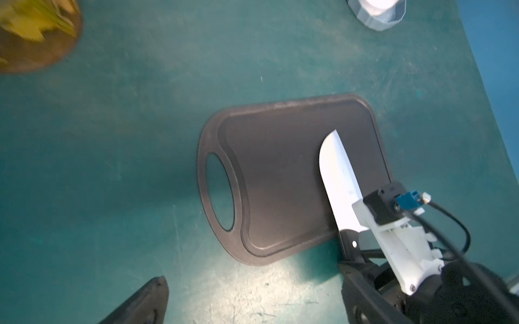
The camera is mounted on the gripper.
Query: With 40 cm more along my pointing direction, would I still be short of the black cutting board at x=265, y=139? (yes/no)
Result: No
Query: Is the gripper currently to the right of the black cutting board, so that it must move left? (yes/no)
Result: No
